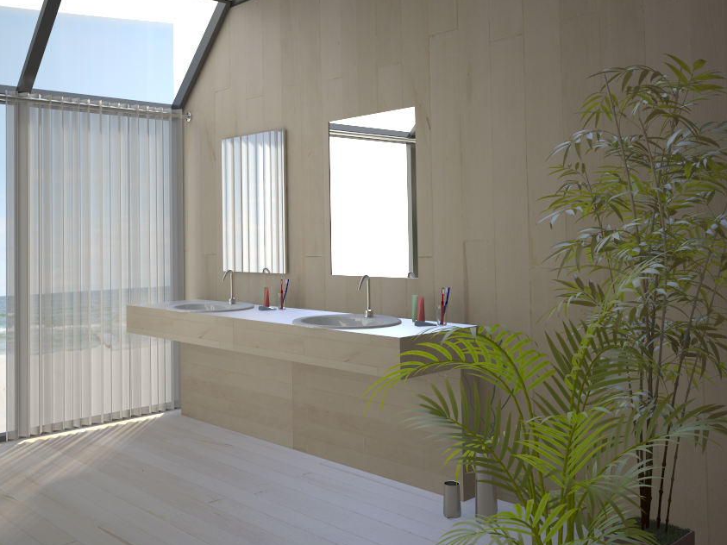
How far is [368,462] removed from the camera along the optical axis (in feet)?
13.0

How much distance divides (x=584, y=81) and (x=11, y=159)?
10.8ft

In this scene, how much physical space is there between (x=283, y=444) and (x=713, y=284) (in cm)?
256

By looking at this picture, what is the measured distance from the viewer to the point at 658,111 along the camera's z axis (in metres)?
2.03

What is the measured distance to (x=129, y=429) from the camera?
4.90 m

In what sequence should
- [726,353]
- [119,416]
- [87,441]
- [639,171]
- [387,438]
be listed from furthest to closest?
1. [119,416]
2. [87,441]
3. [387,438]
4. [639,171]
5. [726,353]

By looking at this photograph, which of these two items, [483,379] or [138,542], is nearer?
[138,542]

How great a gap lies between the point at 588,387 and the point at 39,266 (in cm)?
364

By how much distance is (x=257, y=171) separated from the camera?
472 centimetres

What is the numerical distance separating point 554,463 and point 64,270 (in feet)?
10.3

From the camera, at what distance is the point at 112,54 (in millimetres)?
14525

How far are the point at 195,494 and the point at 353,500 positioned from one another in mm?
749

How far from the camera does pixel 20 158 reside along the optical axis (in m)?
4.54

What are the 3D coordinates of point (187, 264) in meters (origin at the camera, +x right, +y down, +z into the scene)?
(-1.25, -0.06, 5.39)

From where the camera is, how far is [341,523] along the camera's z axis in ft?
10.8

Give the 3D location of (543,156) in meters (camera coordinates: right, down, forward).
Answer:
(0.78, -0.50, 3.29)

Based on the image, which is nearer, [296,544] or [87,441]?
[296,544]

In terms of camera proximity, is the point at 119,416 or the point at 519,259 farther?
the point at 119,416

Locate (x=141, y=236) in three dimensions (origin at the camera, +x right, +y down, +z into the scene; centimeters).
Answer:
(-150, -24, 511)

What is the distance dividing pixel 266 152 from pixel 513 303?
1946mm

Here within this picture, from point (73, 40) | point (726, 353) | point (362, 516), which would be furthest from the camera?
point (73, 40)

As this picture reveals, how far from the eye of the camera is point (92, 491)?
372 cm

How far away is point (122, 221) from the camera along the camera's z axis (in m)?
5.01
